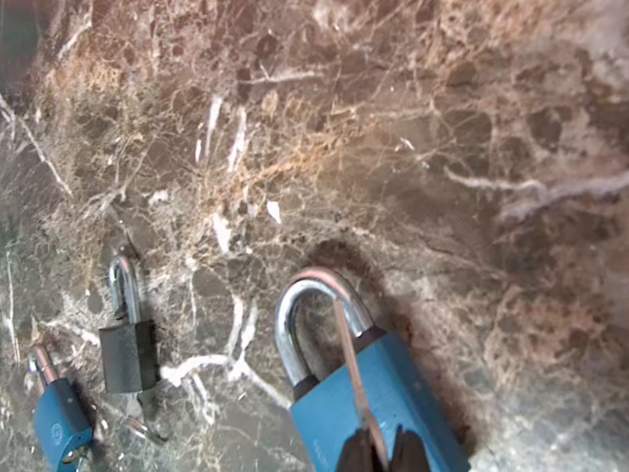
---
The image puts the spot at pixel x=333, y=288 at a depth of fourteen centimetres.
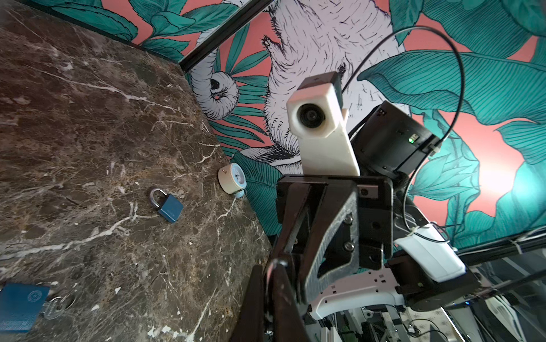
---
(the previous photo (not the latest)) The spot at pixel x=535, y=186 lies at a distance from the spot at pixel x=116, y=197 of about twenty-one centimetres.
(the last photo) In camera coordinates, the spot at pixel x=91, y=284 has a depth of twenty-five centimetres.
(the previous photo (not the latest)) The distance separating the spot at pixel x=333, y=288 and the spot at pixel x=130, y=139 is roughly fourteen centimetres.
